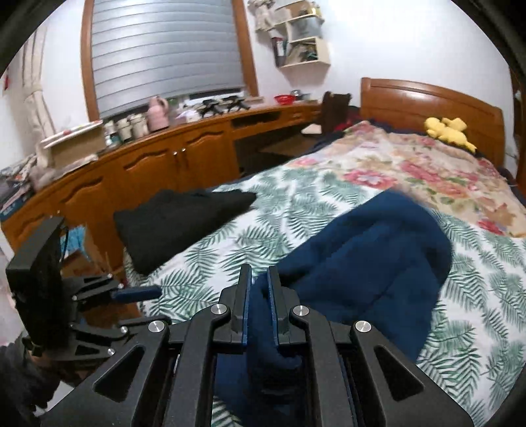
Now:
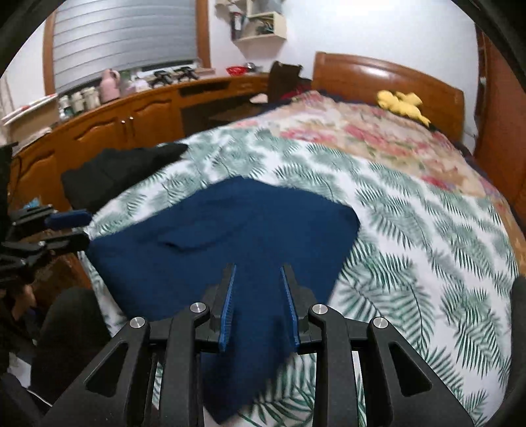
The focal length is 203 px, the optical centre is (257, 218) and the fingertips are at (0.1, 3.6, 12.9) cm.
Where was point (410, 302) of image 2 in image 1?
[465, 364]
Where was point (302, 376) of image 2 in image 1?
out of view
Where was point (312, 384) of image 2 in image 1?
out of view
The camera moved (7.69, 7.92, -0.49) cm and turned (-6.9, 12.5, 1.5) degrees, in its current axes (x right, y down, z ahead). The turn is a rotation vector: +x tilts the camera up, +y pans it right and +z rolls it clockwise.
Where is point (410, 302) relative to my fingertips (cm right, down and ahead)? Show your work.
Match in image 1: (465, 364)
Lens distortion: too large to triangulate
Estimated depth ≈ 20.0 cm
Right of the camera ≈ 21.0 cm
Down from the camera ≈ 11.6 cm
Offset = (right, down, depth) - fingertips = (21.0, 11.6, 20.0) - (0.1, 3.6, 12.9) = (20.9, 8.0, 7.1) cm
If I closed now, would that point be between the fingertips? no
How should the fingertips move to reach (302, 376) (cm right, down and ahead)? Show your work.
Match in image 1: out of view, so can't triangulate
Estimated depth ≈ 14.7 cm
Right of the camera ≈ 4.4 cm
Down from the camera ≈ 15.3 cm
Offset = (right, down, depth) - fingertips = (4.4, 15.3, 14.7) - (0.1, 3.6, 12.9) = (4.3, 11.7, 1.8) cm
If I closed now, would that point be between the fingertips? no
